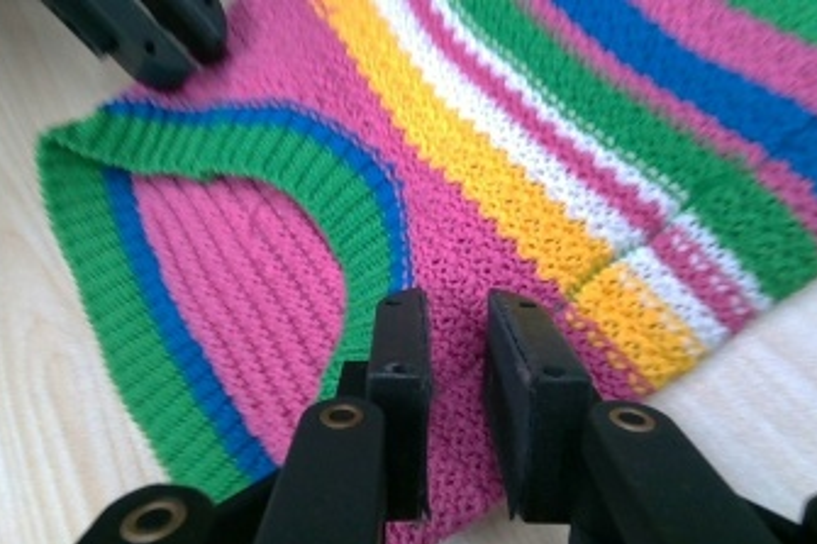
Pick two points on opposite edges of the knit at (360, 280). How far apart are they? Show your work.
Physical size ≈ 17.4 cm
Edges: (76, 280), (813, 280)
Size in pixels = 813 − 76 = 737 px
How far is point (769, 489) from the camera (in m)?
0.105
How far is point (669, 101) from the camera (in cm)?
10.6
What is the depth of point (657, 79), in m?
0.110
